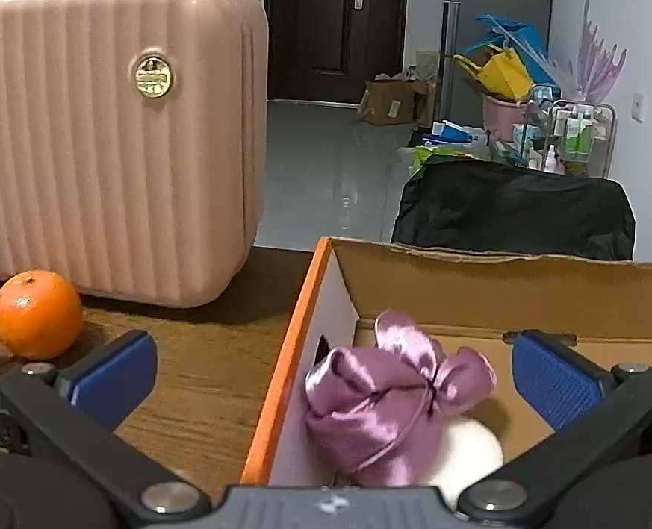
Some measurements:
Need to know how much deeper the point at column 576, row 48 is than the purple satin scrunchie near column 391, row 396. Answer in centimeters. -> 189.3 centimetres, approximately.
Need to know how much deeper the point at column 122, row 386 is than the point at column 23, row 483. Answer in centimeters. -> 6.2 centimetres, approximately.
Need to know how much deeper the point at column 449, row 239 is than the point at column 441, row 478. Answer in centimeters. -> 91.4 centimetres, approximately.
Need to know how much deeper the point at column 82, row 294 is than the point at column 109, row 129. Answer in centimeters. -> 8.7 centimetres, approximately.
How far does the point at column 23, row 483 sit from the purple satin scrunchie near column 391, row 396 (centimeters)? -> Somewhere around 18.9 centimetres.
